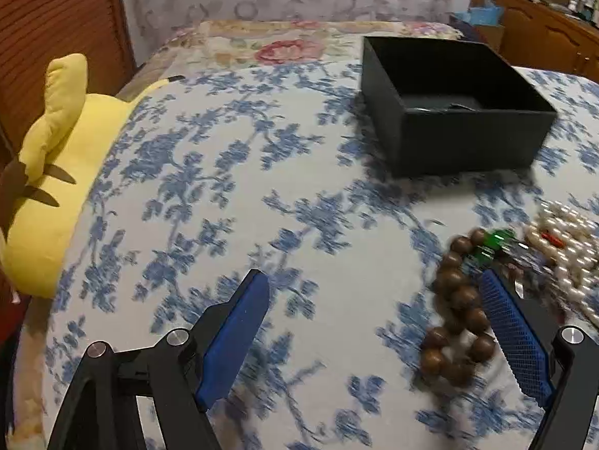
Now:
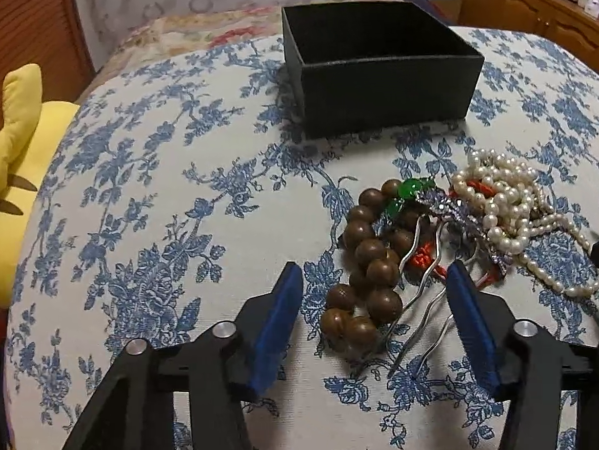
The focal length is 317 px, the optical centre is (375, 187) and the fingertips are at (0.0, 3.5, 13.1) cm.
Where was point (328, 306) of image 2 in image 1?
[424, 347]
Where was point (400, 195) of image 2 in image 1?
[486, 245]
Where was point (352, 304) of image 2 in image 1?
[444, 345]
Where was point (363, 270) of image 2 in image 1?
[458, 315]
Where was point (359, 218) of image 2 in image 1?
[453, 265]
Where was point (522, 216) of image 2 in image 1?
[584, 267]
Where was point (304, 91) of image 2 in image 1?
[401, 134]
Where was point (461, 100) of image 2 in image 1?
[532, 151]
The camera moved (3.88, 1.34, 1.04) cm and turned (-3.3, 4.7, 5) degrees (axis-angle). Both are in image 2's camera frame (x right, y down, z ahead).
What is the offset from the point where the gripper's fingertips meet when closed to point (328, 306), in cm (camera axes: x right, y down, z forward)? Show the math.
Match in image 1: (424, 347)
Lens distortion: too large to triangulate
Depth ≈ 13.0 cm
Right of the camera ≈ -2.0 cm
Down from the camera ≈ 5.2 cm
Offset = (right, down, depth) - fingertips = (-2.0, 5.2, 13.0) - (0.0, 3.5, 13.1) = (-2.0, 1.7, -0.1) cm
Between the fingers? maybe
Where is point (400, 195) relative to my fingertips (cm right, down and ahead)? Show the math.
Match in image 1: (486, 245)
Lens distortion: too large to triangulate
Depth ≈ 16.3 cm
Right of the camera = (x - centre x) × depth / focal length = (400 - 375) × 16.3 / 317 = 1.3 cm
Down from the camera = (y - centre y) × depth / focal length = (195 - 187) × 16.3 / 317 = 0.4 cm
Offset = (right, down, depth) - fingertips = (1.3, 0.4, 16.3) - (0.0, 3.5, 13.1) = (1.3, -3.1, 3.2) cm
Between the fingers? no
